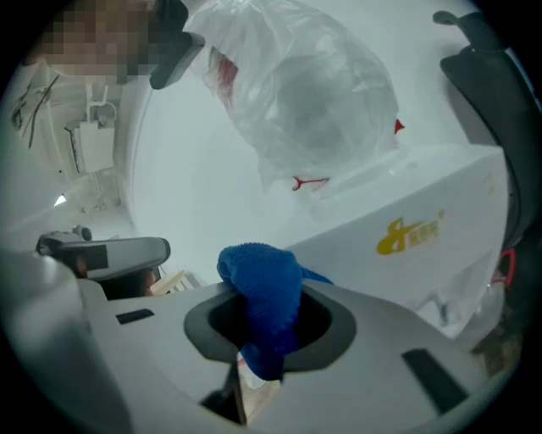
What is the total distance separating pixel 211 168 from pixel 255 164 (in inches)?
8.73

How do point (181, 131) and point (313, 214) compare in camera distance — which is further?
point (181, 131)

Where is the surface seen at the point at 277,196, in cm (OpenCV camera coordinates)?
(2.0, -6.0, 40.0)

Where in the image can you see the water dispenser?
(397,245)

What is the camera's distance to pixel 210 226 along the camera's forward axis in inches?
24.68

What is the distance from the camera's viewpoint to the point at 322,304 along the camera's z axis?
6.2 cm

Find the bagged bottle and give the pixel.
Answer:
[305, 102]

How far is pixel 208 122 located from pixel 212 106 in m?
0.07

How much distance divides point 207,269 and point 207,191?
0.63m

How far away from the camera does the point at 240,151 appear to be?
0.40 m

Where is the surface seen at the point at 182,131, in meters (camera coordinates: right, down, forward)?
(-0.442, -0.417, 0.495)

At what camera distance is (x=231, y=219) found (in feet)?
1.75

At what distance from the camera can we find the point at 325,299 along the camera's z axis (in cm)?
6.6

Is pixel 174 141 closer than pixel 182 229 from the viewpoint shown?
Yes

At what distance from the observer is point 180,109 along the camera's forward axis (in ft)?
1.49

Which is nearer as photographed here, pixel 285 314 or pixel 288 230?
pixel 285 314

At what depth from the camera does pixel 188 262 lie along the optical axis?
994mm

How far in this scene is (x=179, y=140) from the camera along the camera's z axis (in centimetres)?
52.4

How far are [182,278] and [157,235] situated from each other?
0.72 metres
